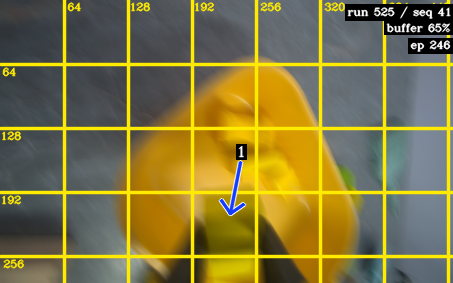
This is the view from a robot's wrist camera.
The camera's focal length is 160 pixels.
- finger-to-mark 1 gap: 3cm
